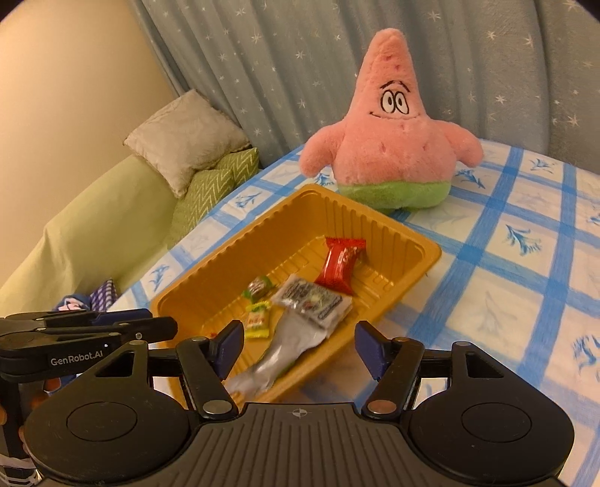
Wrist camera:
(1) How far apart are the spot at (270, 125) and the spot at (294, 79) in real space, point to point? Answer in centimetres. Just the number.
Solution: 33.0
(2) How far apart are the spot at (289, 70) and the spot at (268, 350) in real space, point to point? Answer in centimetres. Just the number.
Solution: 81.9
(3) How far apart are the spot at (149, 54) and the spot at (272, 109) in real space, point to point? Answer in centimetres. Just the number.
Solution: 91.5
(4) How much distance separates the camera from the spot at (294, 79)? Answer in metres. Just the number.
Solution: 0.748
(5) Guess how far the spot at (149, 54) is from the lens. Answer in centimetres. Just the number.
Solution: 106.2
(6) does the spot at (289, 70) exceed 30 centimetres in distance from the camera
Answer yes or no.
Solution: Yes.
